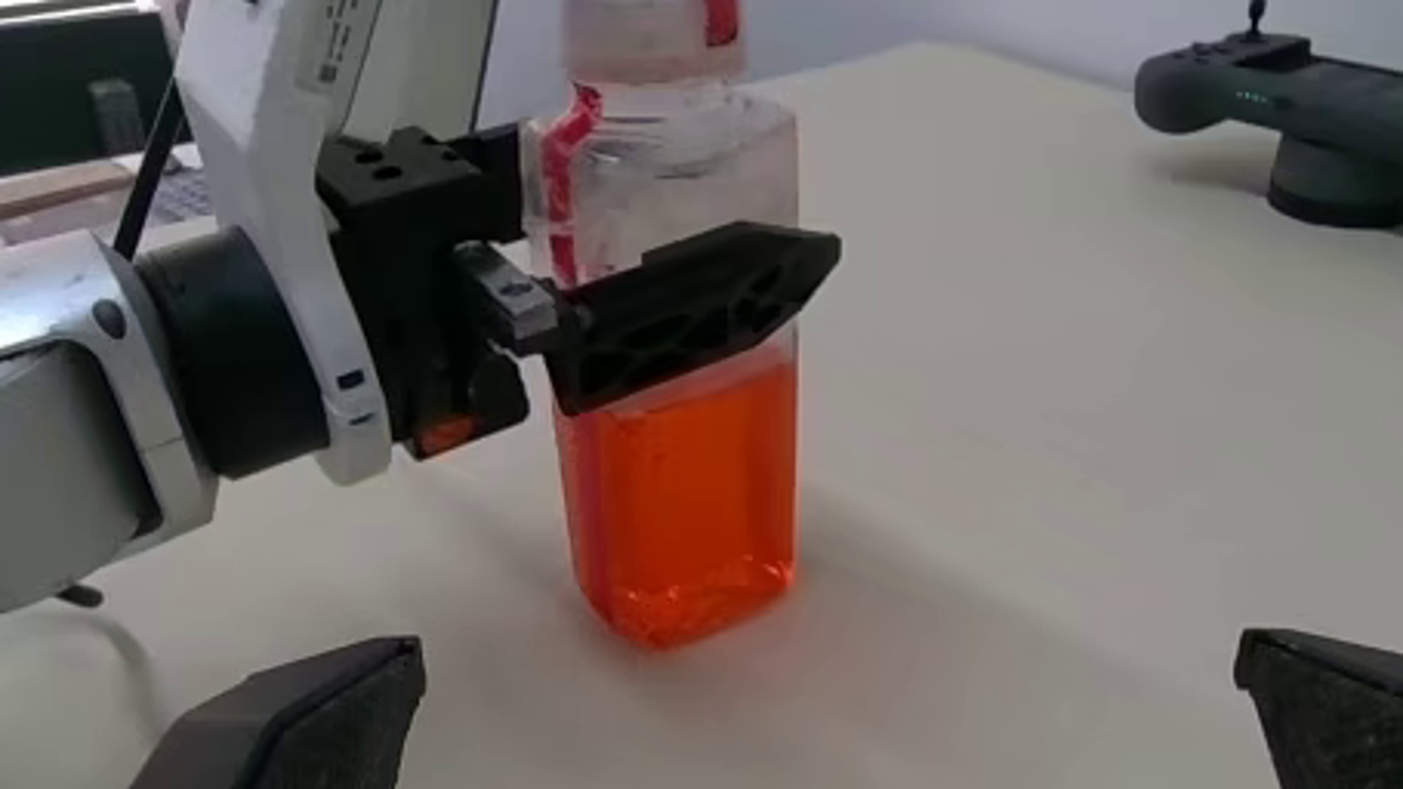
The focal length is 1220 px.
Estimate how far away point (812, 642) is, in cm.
32.4
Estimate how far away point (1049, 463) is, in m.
0.394
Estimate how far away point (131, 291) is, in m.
0.233
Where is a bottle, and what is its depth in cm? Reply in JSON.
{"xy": [661, 152], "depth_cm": 25.7}
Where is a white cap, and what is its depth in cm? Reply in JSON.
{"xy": [642, 23], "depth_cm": 25.0}
